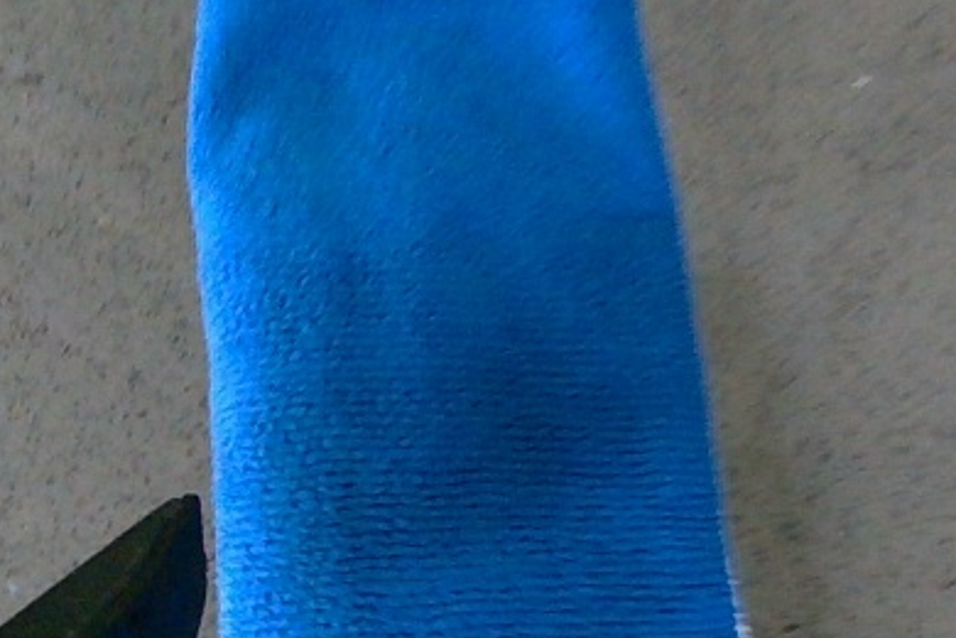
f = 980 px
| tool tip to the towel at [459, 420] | 0.071 metres |
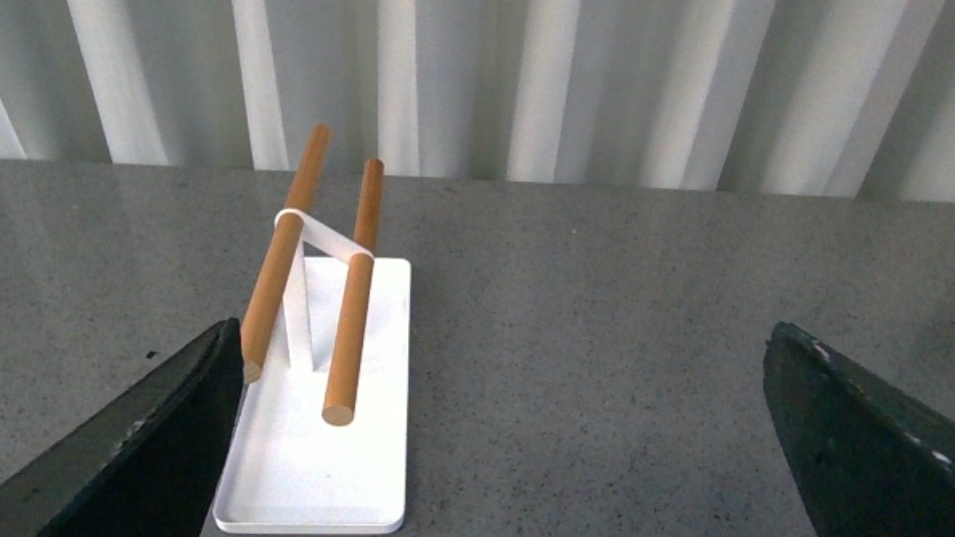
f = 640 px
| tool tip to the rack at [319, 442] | 0.334 metres |
